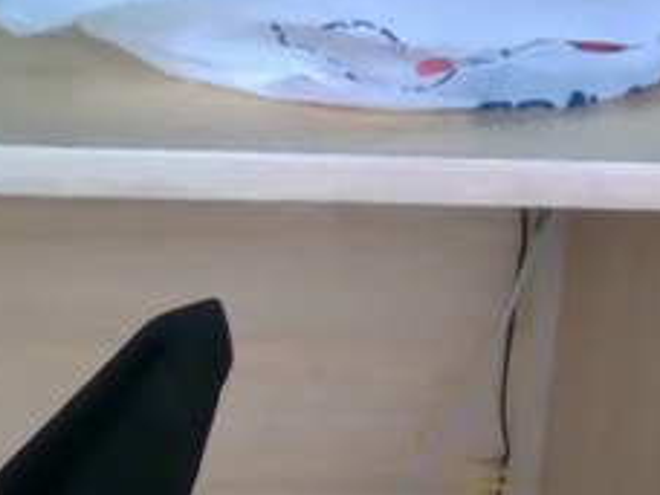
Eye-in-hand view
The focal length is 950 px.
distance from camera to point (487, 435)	0.986 m
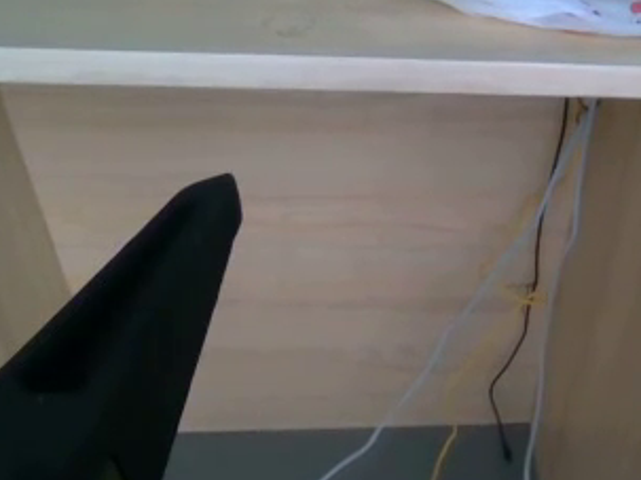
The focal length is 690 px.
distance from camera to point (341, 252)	1.035 m
